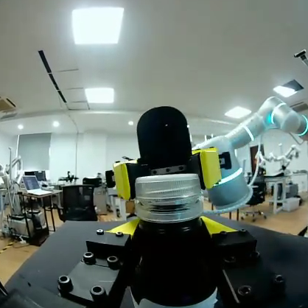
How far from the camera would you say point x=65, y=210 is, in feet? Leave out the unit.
5.3
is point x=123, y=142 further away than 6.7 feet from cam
Yes
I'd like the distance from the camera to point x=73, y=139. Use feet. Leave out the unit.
13.6
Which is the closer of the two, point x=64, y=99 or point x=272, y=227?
point x=272, y=227
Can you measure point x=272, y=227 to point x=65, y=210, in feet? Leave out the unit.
10.2
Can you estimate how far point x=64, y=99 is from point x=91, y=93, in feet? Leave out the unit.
2.0
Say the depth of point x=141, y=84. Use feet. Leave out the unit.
7.9
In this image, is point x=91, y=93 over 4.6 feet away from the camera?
Yes
